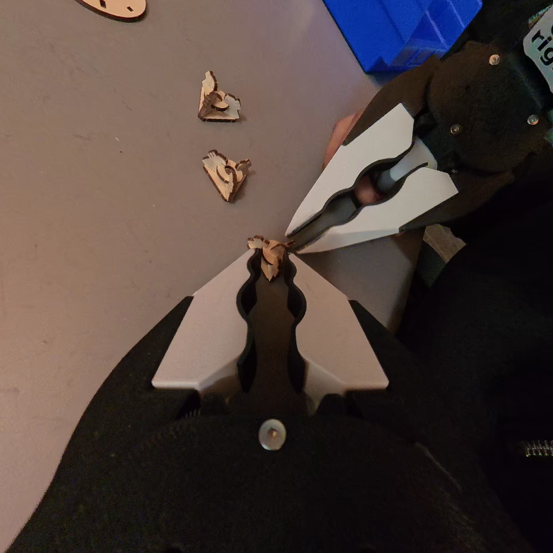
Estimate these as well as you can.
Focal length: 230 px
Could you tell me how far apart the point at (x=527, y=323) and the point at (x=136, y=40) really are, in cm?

30.9 centimetres

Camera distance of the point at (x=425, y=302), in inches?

8.6 inches

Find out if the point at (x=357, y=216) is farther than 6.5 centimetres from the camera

yes

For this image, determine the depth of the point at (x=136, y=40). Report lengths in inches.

6.1 inches

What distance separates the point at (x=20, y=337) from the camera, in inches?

3.7 inches

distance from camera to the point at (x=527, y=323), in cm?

14.2 centimetres

